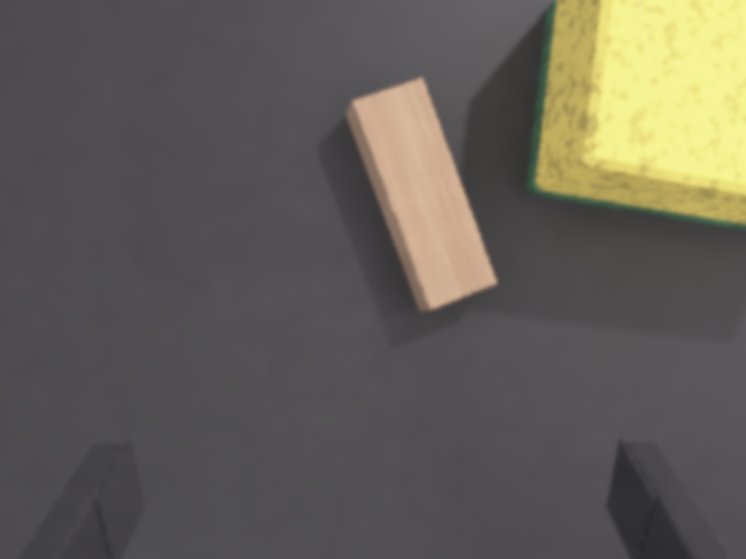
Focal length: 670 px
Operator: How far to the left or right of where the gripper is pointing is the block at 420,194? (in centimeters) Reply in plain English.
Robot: The left-right offset of the block at 420,194 with respect to the end effector is 1.2 centimeters right.
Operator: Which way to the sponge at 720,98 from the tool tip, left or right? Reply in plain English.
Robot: The side of the gripper that the sponge at 720,98 is on is the right.
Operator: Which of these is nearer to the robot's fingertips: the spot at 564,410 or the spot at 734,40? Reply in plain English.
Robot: When the spot at 564,410 and the spot at 734,40 are compared by distance to the fingertips, the closer is the spot at 564,410.
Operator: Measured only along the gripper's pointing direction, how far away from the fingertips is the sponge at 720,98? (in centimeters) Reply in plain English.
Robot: Measured along the approach axis, the fingertips are short of the sponge at 720,98 by 8.0 centimeters.
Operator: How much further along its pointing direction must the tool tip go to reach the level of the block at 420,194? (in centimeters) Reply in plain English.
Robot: Depth-wise, along the approach, the block at 420,194 lies in front of the fingers by 8.3 centimeters.
